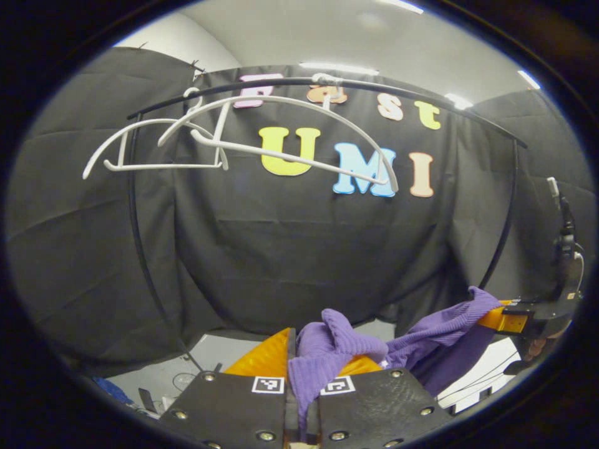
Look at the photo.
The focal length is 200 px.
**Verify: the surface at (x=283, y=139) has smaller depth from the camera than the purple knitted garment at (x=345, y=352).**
No.

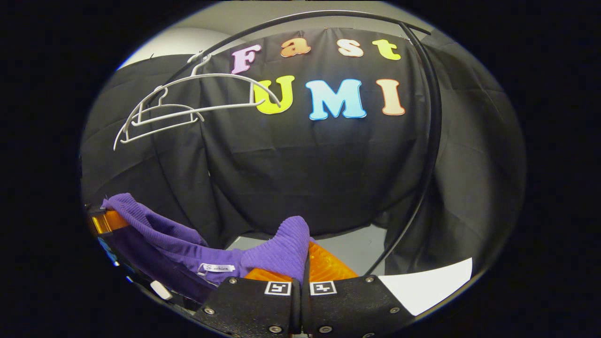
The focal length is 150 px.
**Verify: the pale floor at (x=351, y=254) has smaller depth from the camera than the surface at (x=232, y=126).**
Yes.

